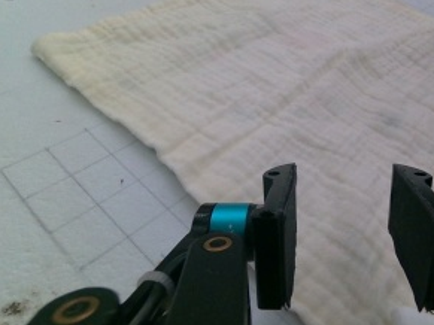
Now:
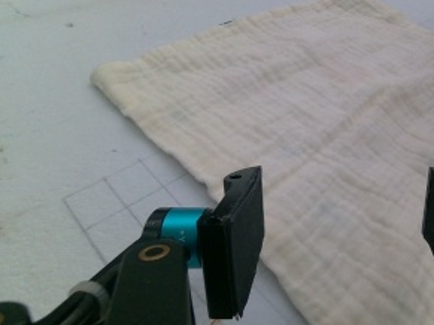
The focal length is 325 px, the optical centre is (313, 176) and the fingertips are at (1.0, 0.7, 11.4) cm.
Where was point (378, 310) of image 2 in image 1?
[330, 261]
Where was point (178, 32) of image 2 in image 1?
[129, 3]
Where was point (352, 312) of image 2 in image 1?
[306, 265]
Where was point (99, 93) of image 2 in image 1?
[40, 64]
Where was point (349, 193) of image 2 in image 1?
[304, 152]
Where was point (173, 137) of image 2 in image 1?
[121, 105]
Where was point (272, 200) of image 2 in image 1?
[224, 161]
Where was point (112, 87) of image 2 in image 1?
[54, 58]
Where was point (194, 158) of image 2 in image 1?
[143, 124]
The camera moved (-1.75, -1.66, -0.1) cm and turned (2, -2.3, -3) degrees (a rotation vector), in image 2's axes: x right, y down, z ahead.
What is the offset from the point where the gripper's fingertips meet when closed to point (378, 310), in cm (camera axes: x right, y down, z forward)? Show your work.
In image 1: (330, 261)
Lens distortion: small
With the camera's turn undone = (330, 261) rotated by (-2, 2.3, 3) degrees = (339, 275)
Shift in x = 339 − 378 = -39 px
Pixels from centre = 339 − 313 = 26 px
Depth = (focal length × move right − pixels from centre × move ahead) ÷ shift = (325 × (-1.75) − 26 × (-0.1)) ÷ (-39) = (-568.75 − (-2.6)) ÷ (-39) = -566.15 ÷ (-39) = 14.5 cm
Right of the camera = (x − centre x) × depth ÷ focal length = (378 − 313) × 14.5 ÷ 325 = 2.9 cm
Down from the camera = (y − centre y) × depth ÷ focal length = (310 − 176) × 14.5 ÷ 325 = 6.0 cm
From the fingertips = (right, down, depth) − fingertips = (2.9, 6.0, 14.5) − (1.0, 0.7, 11.4) = (1.9, 5.3, 3.1) cm
Between the fingers? no
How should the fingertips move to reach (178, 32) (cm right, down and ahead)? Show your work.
In image 1: (129, 3)
Lens distortion: small
With the camera's turn undone = (129, 3) rotated by (-2, 2.3, 3) degrees = (157, 12)
Shift in x = 157 − 178 = -21 px
Pixels from centre = 157 − 313 = -156 px
Depth = (focal length × move right − pixels from centre × move ahead) ÷ shift = (325 × (-1.75) − (-156) × (-0.1)) ÷ (-21) = (-568.75 − 15.6) ÷ (-21) = -584.35 ÷ (-21) = 27.8 cm
Right of the camera ≈ -11.7 cm
Down from the camera ≈ -12.5 cm
From the fingertips = (right, down, depth) − fingertips = (-11.7, -12.5, 27.8) − (1.0, 0.7, 11.4) = (-12.7, -13.2, 16.4) cm
Between the fingers? no
